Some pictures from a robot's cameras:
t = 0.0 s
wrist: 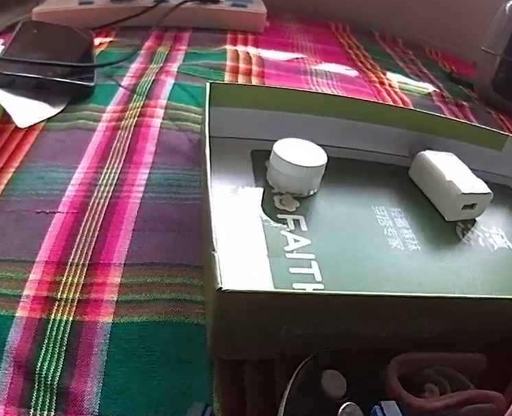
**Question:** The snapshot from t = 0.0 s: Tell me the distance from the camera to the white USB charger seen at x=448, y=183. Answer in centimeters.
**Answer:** 20.9 cm.

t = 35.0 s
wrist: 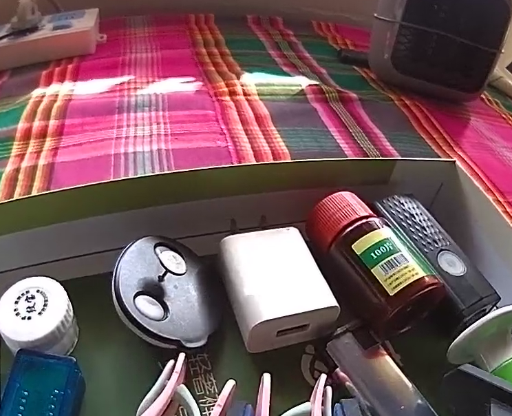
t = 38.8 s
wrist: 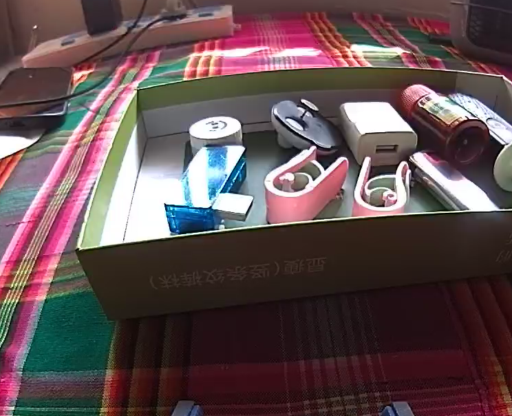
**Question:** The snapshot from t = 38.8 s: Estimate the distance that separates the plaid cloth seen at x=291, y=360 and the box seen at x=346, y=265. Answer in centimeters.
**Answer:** 3.7 cm.

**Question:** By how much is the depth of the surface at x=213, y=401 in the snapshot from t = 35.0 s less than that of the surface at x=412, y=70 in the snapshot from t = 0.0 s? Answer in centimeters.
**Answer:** 31.3 cm.

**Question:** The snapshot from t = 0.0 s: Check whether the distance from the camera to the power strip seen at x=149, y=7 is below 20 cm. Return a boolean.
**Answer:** False

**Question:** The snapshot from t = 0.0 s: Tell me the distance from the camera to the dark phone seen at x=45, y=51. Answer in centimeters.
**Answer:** 27.7 cm.

